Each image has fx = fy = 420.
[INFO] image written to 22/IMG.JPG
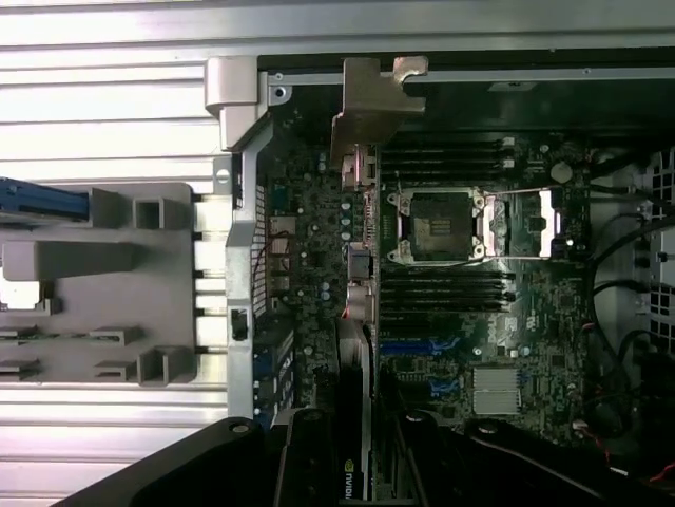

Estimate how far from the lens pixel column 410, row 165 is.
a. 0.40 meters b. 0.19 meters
a
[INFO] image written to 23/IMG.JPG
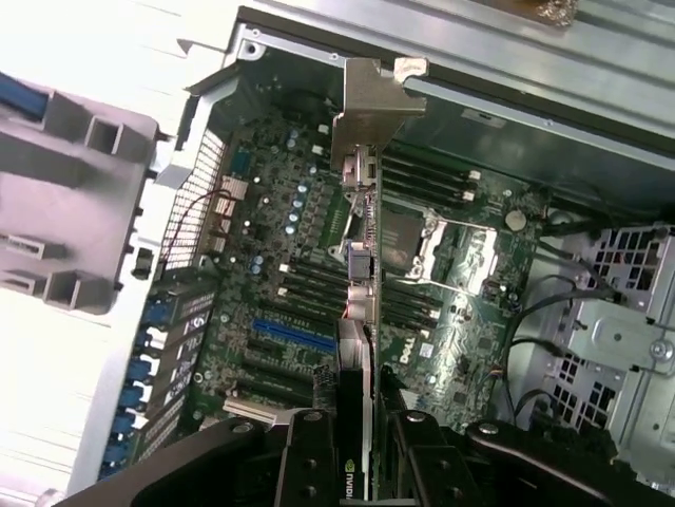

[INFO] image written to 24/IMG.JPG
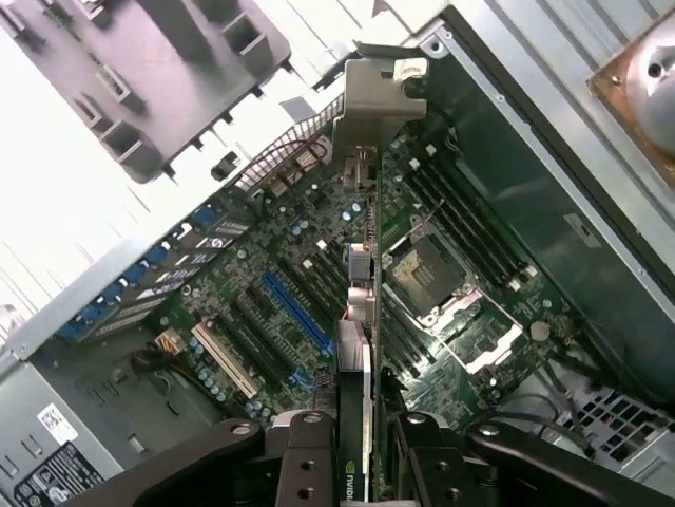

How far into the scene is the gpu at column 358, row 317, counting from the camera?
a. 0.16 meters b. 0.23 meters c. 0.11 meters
a
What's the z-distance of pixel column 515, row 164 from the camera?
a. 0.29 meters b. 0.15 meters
a
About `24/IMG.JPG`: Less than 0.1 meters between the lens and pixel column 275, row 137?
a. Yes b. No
b
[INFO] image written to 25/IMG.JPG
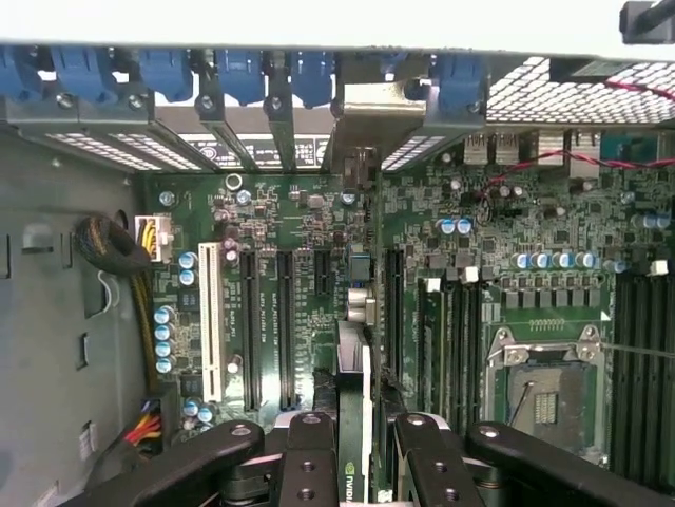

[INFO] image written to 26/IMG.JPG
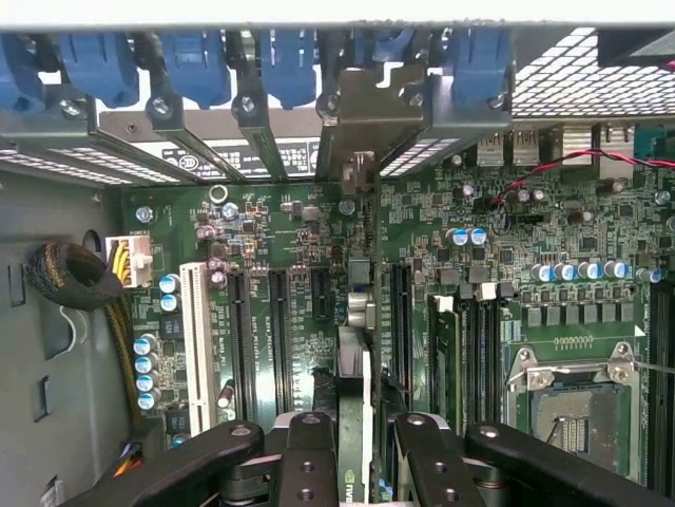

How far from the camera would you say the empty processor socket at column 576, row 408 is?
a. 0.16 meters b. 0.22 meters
b
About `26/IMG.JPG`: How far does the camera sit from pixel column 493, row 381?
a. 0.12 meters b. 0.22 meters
b
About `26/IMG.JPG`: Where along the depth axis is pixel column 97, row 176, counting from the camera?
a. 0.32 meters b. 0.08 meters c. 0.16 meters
c
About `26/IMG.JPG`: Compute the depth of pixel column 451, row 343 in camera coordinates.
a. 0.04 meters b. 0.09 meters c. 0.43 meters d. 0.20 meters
d
